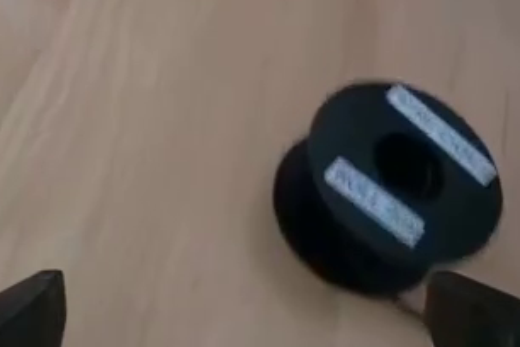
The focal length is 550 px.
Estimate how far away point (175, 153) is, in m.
0.20
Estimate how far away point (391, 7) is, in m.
0.26
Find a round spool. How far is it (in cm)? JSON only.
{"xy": [381, 130], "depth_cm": 18.1}
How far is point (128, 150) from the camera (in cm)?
19.4
